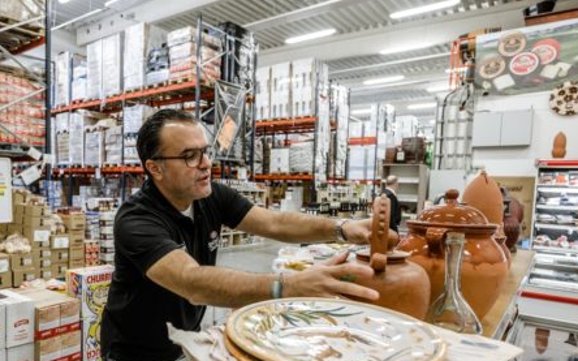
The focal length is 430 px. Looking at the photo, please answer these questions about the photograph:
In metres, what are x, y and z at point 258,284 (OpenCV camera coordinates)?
(-0.08, 0.25, 1.00)

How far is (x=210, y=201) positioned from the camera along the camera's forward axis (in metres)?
2.02

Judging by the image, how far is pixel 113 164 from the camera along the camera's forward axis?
7.30 meters

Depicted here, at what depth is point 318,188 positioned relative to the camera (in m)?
8.32

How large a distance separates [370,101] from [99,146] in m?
15.4

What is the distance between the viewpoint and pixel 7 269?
4.14 meters

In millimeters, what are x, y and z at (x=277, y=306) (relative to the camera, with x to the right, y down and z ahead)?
(-24, 230, 764)

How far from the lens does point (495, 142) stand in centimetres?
710

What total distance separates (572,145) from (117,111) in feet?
24.4

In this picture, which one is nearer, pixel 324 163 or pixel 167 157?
pixel 167 157

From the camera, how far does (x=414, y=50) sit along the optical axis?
1408 centimetres

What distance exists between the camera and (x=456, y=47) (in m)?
8.14

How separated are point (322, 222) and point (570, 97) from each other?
6.32 m

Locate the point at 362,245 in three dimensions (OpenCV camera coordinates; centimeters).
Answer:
(28, 27, 179)

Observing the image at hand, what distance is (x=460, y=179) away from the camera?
7.45m

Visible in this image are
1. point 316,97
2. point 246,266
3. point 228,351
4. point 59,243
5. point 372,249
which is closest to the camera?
point 228,351

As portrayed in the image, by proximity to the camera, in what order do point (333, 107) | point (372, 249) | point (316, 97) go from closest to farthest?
1. point (372, 249)
2. point (316, 97)
3. point (333, 107)

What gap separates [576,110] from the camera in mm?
6850

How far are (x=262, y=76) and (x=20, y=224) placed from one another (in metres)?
5.24

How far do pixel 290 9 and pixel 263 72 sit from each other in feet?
13.2

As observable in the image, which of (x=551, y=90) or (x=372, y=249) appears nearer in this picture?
(x=372, y=249)

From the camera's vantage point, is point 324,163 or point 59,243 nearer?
point 59,243

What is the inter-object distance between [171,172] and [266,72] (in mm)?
7041
